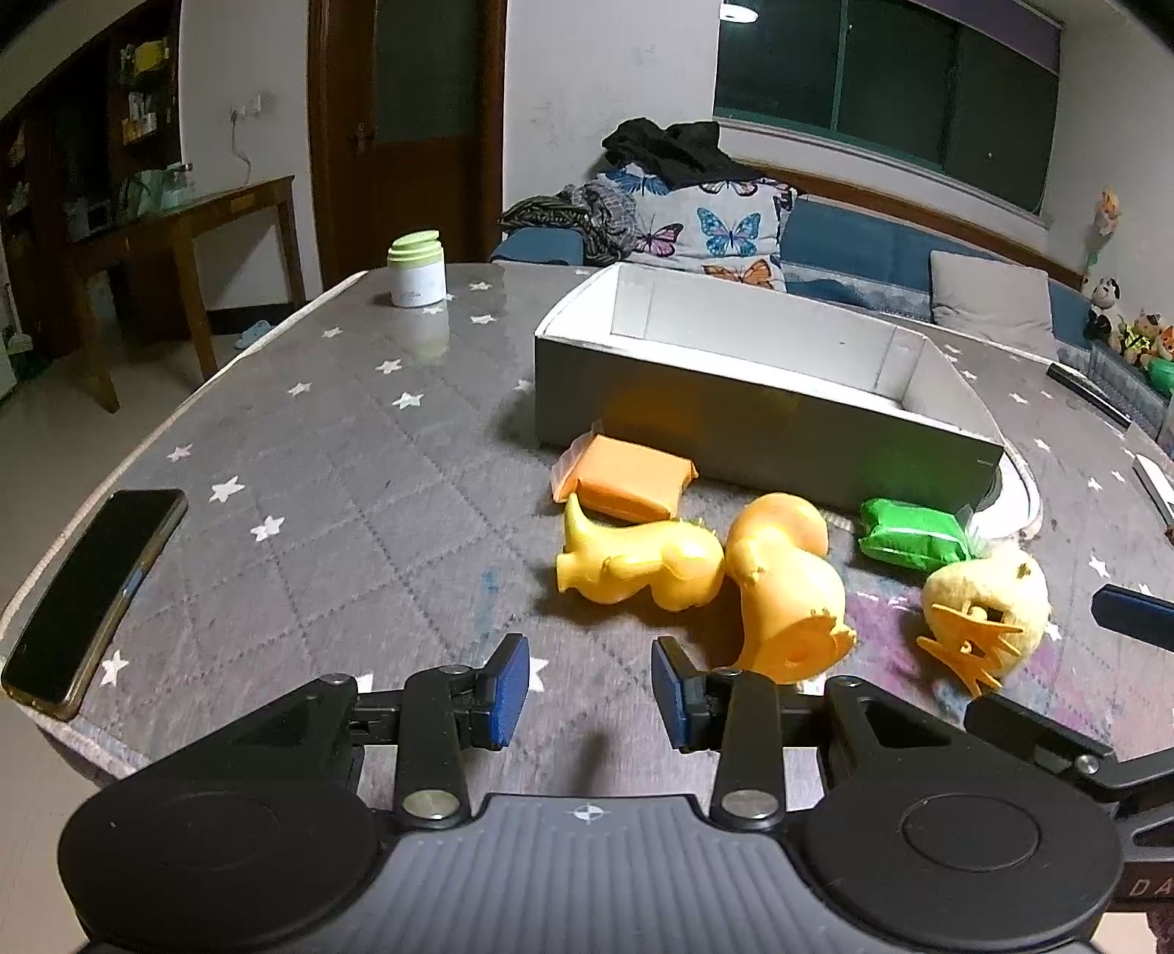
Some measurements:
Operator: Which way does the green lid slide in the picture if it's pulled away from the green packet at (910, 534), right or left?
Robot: left
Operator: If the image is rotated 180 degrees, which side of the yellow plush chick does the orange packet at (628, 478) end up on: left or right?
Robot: right
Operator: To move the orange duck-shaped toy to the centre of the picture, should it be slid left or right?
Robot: left
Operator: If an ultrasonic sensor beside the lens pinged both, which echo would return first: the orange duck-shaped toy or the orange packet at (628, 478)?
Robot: the orange duck-shaped toy
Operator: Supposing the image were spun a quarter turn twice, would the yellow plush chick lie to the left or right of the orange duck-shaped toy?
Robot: left
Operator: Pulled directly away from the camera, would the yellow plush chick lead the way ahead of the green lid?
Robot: no
